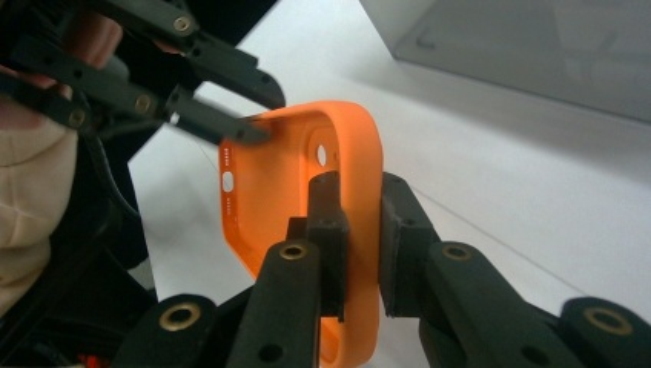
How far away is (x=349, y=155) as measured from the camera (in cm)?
8.3

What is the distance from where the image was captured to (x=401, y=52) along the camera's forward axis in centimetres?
25.4

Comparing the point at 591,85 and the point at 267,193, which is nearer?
the point at 591,85

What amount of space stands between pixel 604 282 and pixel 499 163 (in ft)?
0.230

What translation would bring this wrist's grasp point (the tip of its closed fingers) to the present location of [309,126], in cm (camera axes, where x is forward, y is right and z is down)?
(3.7, -1.6, -3.2)

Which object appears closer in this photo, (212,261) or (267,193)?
(267,193)

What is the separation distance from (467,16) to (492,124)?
0.198 feet

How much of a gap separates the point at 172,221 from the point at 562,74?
0.334m

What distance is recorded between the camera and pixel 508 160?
17.3 centimetres

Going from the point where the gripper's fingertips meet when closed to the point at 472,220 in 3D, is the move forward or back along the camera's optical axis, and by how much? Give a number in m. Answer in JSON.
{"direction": "forward", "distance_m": 0.055}

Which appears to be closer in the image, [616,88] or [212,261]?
[616,88]

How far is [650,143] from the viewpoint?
0.463ft

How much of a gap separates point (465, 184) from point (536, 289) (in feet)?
0.201

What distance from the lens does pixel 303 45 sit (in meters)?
0.379

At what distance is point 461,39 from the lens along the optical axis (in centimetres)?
18.8

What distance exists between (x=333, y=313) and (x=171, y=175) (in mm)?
366

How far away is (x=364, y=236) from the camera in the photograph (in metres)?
0.085

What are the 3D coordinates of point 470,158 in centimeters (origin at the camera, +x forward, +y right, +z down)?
(18.6, 8.1, -1.4)

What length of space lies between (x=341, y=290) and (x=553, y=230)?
0.386 feet

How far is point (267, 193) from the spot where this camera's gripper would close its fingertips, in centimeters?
9.7

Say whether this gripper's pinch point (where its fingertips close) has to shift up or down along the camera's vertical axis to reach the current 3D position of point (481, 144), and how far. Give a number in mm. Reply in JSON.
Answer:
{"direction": "up", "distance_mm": 28}

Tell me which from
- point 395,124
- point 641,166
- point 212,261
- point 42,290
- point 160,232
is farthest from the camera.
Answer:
point 42,290

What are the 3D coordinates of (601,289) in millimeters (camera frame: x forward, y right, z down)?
(126, 105, 40)

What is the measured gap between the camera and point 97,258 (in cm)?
40.0

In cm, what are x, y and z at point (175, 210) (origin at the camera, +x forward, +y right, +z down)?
(34.4, -15.4, 2.8)

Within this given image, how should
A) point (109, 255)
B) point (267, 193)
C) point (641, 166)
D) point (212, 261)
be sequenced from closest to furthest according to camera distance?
point (641, 166)
point (267, 193)
point (212, 261)
point (109, 255)

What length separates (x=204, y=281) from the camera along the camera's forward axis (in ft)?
0.855
